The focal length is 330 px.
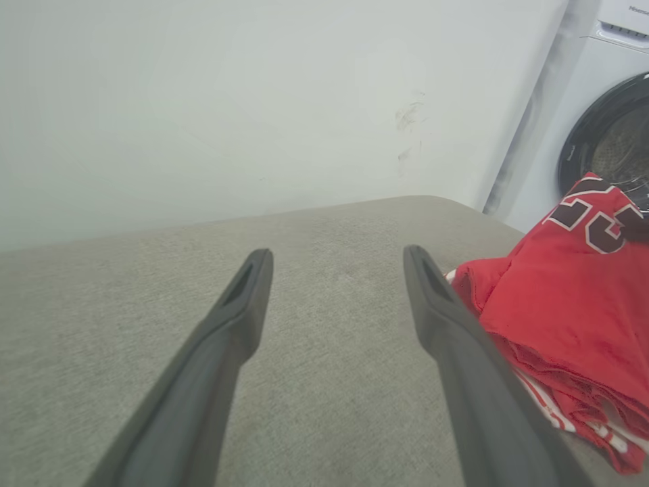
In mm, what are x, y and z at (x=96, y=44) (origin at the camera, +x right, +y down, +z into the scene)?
(-277, -242, 409)

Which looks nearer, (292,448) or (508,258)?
(292,448)

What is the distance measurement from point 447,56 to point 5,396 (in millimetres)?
859

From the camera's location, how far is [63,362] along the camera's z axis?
8.07 inches

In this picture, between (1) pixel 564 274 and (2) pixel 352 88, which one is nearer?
(1) pixel 564 274

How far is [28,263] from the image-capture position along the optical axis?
29.1 cm

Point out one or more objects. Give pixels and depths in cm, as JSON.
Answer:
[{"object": "garment", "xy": [598, 318], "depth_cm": 24.2}]

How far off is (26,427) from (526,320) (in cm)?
32.3

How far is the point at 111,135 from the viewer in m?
0.466

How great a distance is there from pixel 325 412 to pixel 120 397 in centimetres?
11.4

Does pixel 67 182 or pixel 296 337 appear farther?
pixel 67 182

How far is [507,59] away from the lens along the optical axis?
827 mm

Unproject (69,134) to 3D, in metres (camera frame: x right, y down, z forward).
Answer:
(-0.326, -0.140, 0.441)

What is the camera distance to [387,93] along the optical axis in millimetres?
677

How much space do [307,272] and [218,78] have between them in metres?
0.356

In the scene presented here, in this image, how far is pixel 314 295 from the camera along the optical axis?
0.291 metres

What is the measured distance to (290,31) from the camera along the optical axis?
20.31 inches

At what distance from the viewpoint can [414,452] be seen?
186 millimetres
